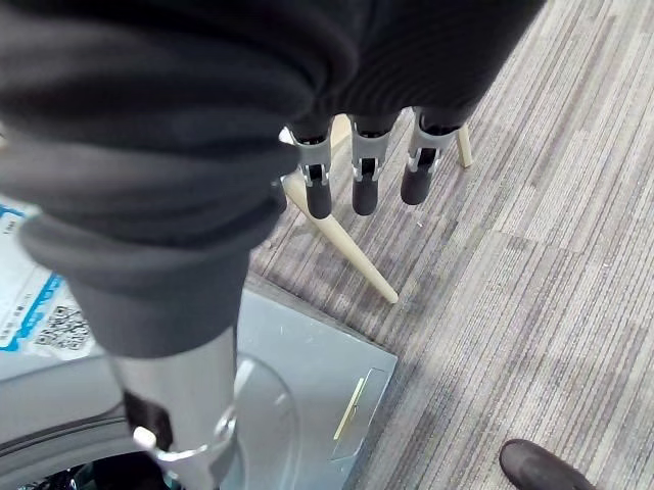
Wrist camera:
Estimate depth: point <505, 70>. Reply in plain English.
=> The camera is separated from point <505, 70> by 73.3 centimeters.
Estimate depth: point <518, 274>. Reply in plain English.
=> The camera is separated from point <518, 274> by 54.1 centimeters.
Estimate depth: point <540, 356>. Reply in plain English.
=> The camera is separated from point <540, 356> by 48.0 centimeters.
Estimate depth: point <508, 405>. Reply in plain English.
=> The camera is separated from point <508, 405> by 47.4 centimeters.
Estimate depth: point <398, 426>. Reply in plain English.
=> The camera is separated from point <398, 426> by 52.8 centimeters.
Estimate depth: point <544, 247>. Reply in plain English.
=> The camera is separated from point <544, 247> by 54.0 centimeters.
